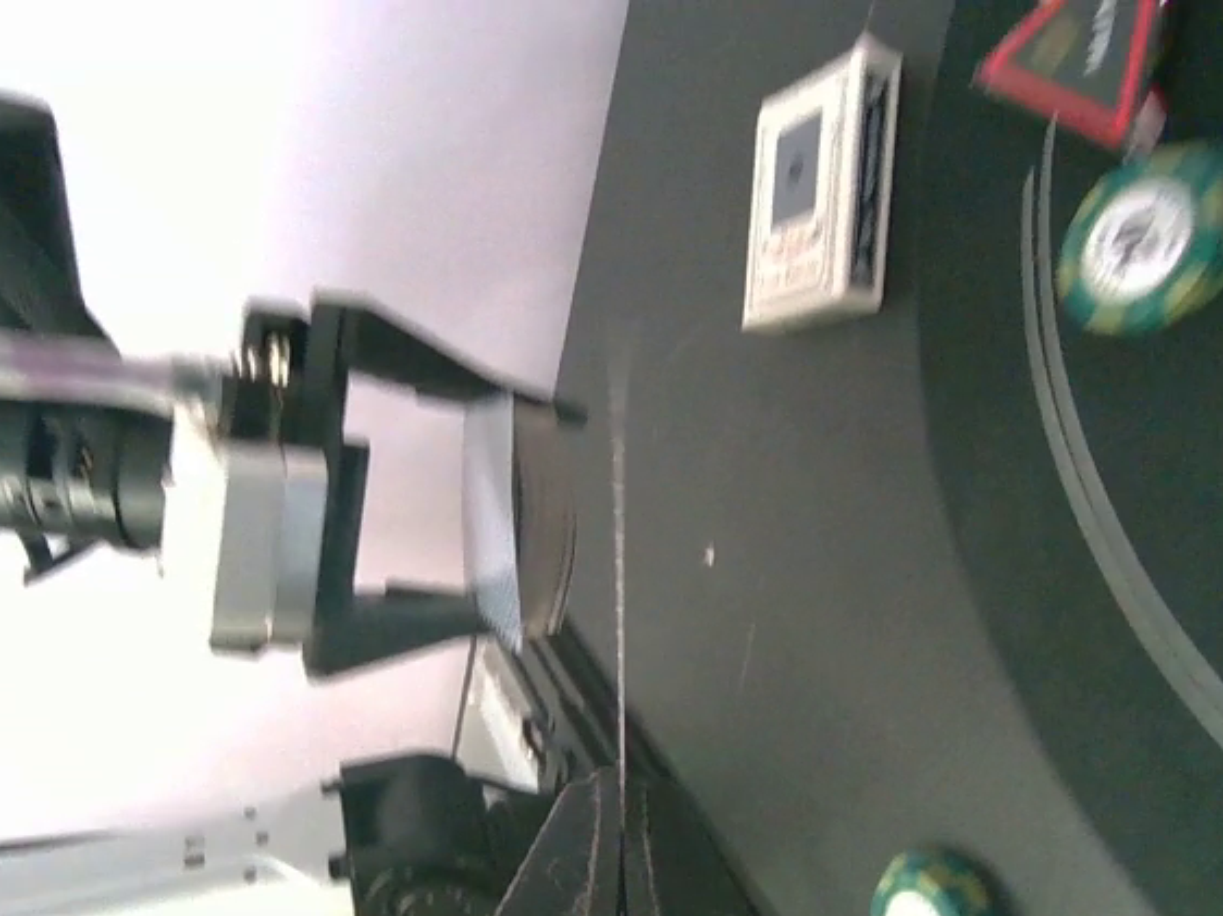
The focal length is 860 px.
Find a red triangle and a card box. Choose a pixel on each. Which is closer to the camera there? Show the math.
Red triangle: at (1076, 55), depth: about 22.7 cm
Card box: at (825, 186), depth: about 31.3 cm
Comparison: 22.7 < 31.3
Closer to the camera: red triangle
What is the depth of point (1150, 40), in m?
0.209
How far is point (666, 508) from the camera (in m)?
0.455
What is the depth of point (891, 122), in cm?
30.4
